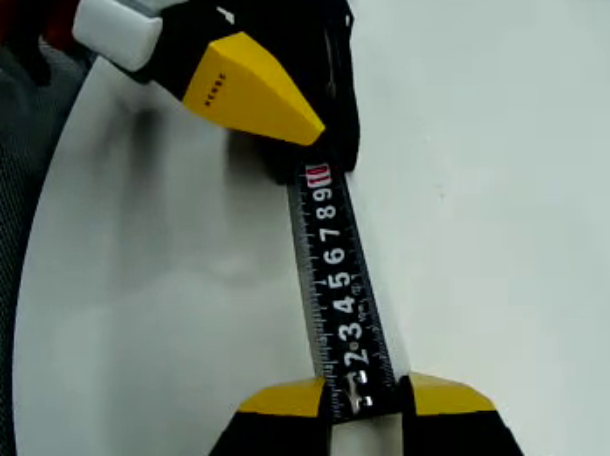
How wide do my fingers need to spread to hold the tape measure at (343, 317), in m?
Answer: roughly 0.024 m
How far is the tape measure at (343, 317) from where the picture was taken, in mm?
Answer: roughly 124 mm
